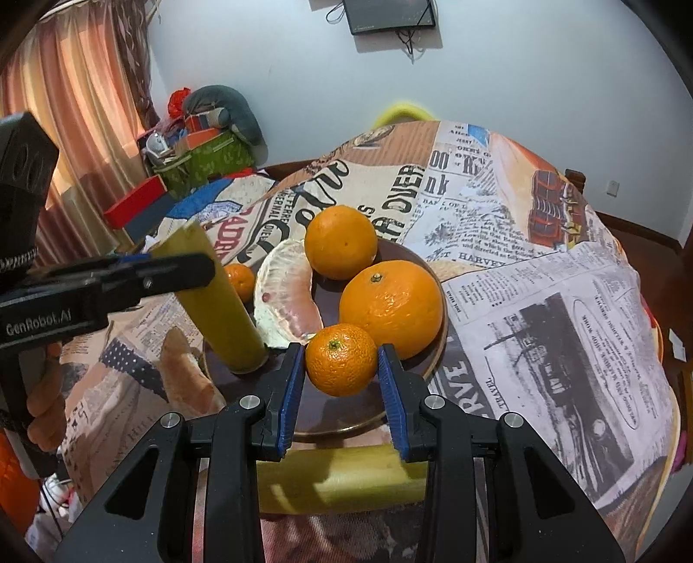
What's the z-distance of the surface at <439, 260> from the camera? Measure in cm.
23.6

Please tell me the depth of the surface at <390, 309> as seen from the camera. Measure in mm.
146

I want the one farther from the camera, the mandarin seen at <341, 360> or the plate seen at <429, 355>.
plate

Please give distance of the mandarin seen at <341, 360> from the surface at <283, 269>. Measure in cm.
14.4

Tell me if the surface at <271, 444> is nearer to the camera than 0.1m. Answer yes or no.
yes

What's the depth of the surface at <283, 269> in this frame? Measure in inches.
9.2

